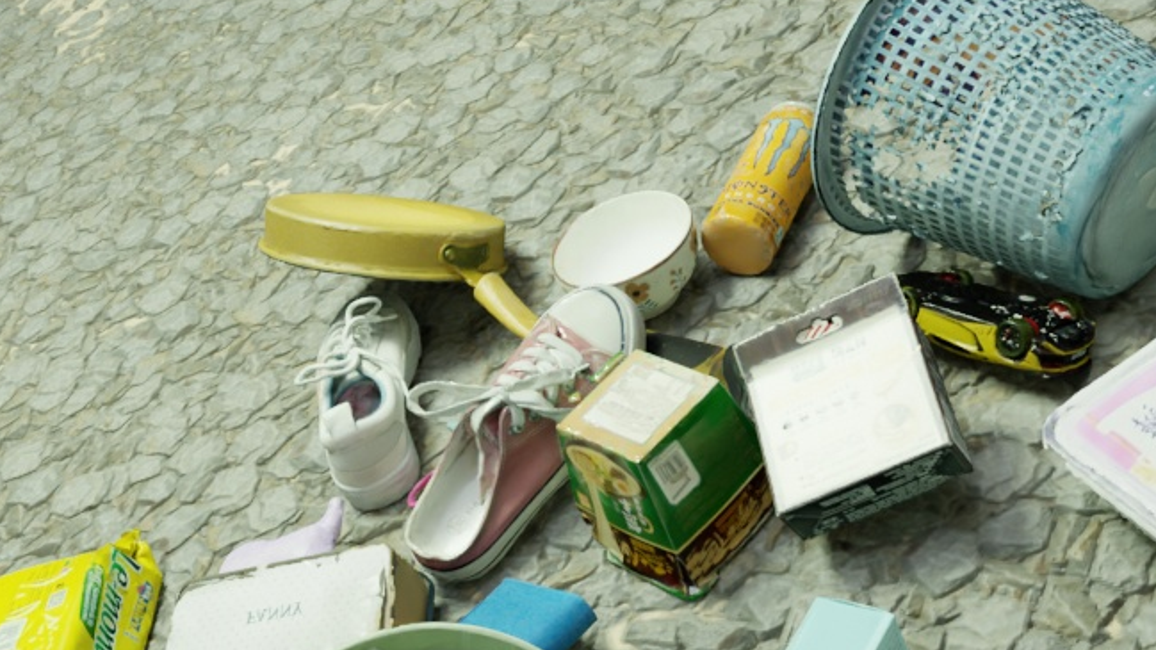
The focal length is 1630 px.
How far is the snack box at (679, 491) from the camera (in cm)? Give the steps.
Edge pixels: (580, 400), (750, 540)
True size parallel to the image plane: about 13.9 cm
Apparent size = sqrt((750 - 580)^2 + (540 - 400)^2) = 220 px
Distance = focal length * true size / apparent size = 1630 * 13.9 / 220 = 103.0 cm
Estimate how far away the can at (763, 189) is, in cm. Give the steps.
Edge pixels: (810, 107), (720, 269)
True size parallel to the image plane: about 14.2 cm
Apparent size = sqrt((810 - 720)^2 + (269 - 107)^2) = 185 px
Distance = focal length * true size / apparent size = 1630 * 14.2 / 185 = 125.1 cm
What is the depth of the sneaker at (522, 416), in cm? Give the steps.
Edge pixels: (624, 292), (409, 551)
True size parallel to the image plane: about 22.7 cm
Apparent size = sqrt((624 - 409)^2 + (551 - 292)^2) = 337 px
Distance = focal length * true size / apparent size = 1630 * 22.7 / 337 = 109.8 cm
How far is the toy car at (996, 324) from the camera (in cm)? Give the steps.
Edge pixels: (898, 283), (1095, 335)
True size parallel to the image plane: about 13.2 cm
Apparent size = sqrt((1095 - 898)^2 + (335 - 283)^2) = 204 px
Distance = focal length * true size / apparent size = 1630 * 13.2 / 204 = 105.5 cm
